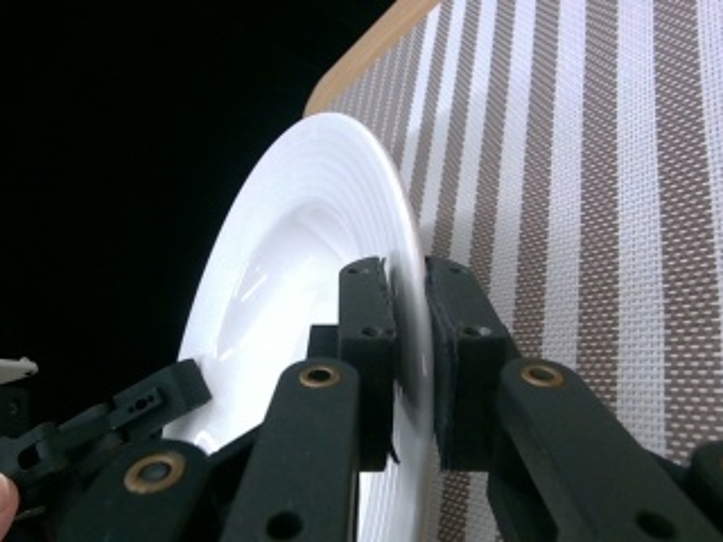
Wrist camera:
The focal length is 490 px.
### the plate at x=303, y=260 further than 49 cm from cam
No

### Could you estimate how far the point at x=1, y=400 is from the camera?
24.4 cm

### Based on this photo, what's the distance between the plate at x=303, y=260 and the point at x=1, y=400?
17.6 cm

